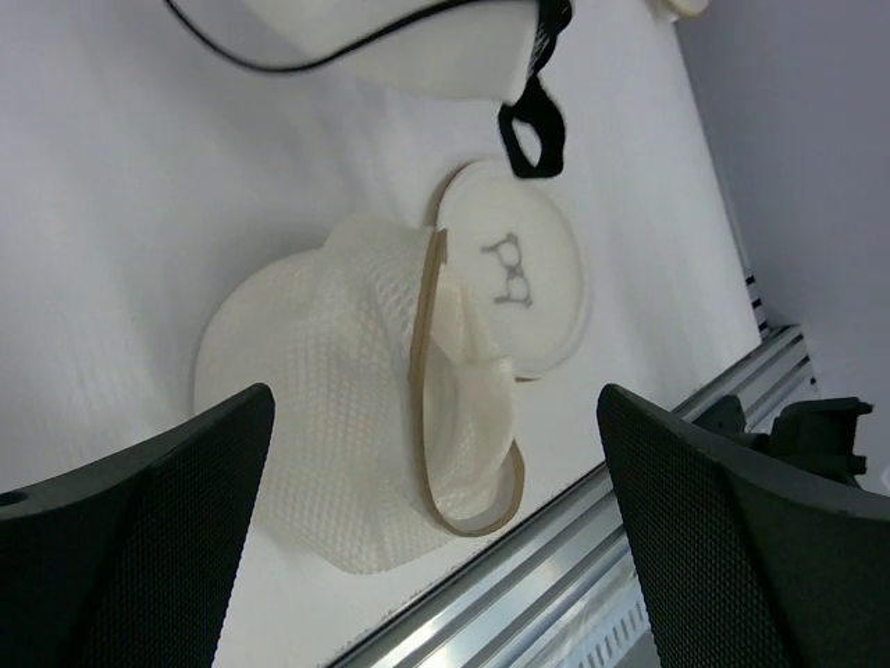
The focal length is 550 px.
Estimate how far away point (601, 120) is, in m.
0.495
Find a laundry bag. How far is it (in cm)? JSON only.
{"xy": [394, 462], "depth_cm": 20.5}
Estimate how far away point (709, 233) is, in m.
0.587
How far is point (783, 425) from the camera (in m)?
0.421
